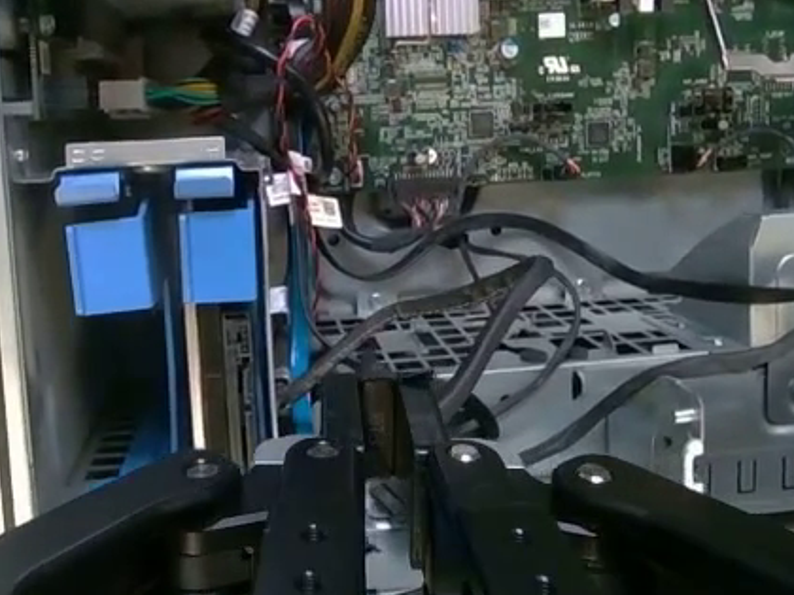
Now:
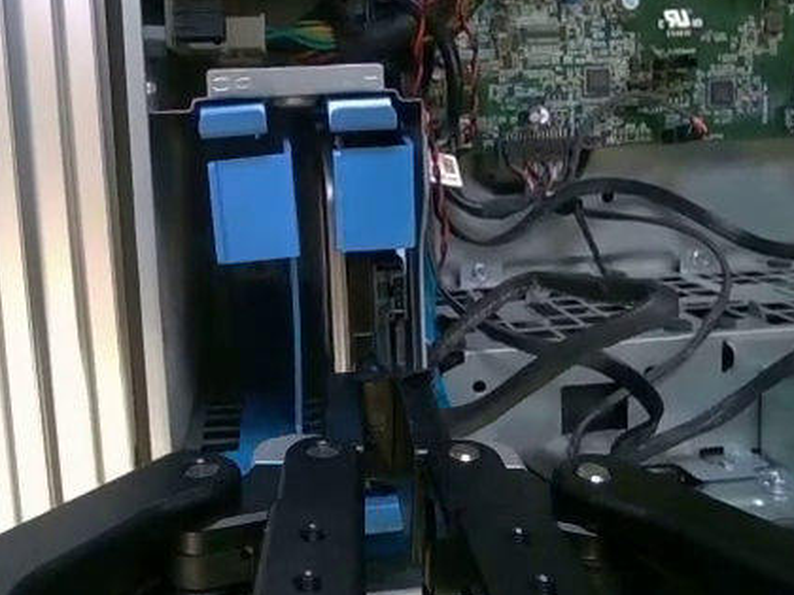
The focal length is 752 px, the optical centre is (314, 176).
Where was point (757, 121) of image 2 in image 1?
[631, 160]
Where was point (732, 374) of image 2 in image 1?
[581, 401]
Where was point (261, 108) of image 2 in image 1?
[116, 177]
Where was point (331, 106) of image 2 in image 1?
[178, 175]
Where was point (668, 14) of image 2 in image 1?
[547, 60]
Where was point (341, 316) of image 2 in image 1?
[194, 359]
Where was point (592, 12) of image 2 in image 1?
[476, 59]
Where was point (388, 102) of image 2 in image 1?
[229, 171]
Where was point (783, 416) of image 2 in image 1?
[624, 437]
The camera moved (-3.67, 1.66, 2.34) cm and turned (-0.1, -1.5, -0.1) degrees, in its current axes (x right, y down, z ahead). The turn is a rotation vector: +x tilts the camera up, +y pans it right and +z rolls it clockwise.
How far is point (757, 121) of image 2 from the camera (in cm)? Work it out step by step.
Match in image 1: (631, 160)
Lens distortion: small
With the camera's turn undone = (631, 160) rotated by (0.1, 1.5, 0.1) degrees = (654, 159)
Parallax in x = 654 − 757 = -103 px
Pixels from centre = 654 − 314 = 340 px
Depth = (focal length × move right − pixels from centre × move ahead) / parallax = (752 × (-3.67) − 340 × 2.34) / (-103) = (-2759.84 − 795.6) / (-103) = -3555.44 / (-103) = 34.5 cm
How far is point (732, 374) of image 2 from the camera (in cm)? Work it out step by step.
Match in image 1: (581, 401)
Lens distortion: small
With the camera's turn undone = (581, 401) rotated by (0.1, 1.5, 0.1) degrees = (603, 402)
Parallax in x = 603 − 732 = -129 px
Pixels from centre = 603 − 314 = 289 px
Depth = (focal length × move right − pixels from centre × move ahead) / parallax = (752 × (-3.67) − 289 × 2.34) / (-129) = (-2759.84 − 676.26) / (-129) = -3436.1 / (-129) = 26.6 cm
